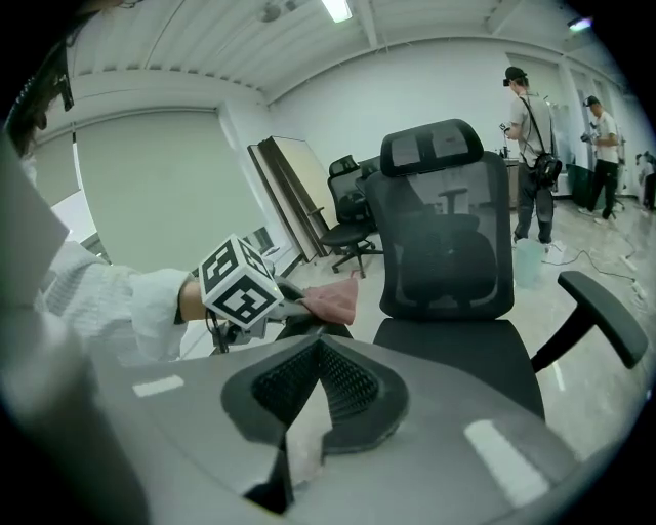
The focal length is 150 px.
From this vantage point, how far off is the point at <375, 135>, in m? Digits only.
1.938
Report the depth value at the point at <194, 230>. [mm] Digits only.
1290
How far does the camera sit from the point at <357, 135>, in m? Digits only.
2.031
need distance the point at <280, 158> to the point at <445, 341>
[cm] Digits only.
229.9
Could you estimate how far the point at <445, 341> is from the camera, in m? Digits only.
0.376
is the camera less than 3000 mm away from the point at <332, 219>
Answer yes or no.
Yes
